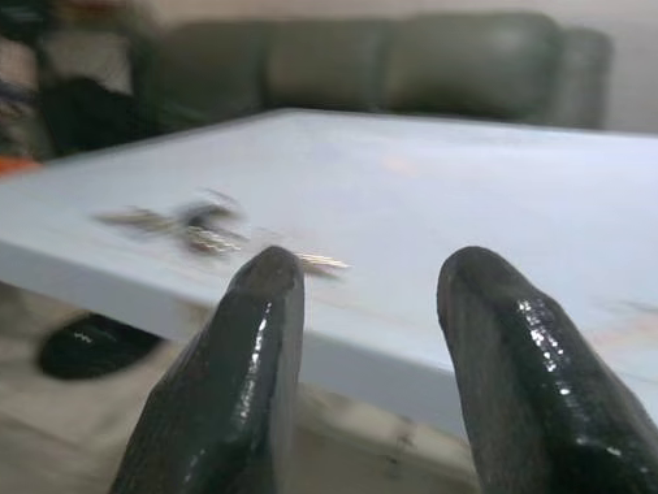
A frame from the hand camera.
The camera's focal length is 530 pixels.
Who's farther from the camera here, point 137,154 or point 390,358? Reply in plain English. Point 137,154, it's more distant.
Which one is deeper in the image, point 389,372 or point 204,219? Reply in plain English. Point 204,219 is further.
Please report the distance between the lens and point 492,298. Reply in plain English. Approximately 7.9cm.
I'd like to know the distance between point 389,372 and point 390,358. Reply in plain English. Just about 0.8cm.
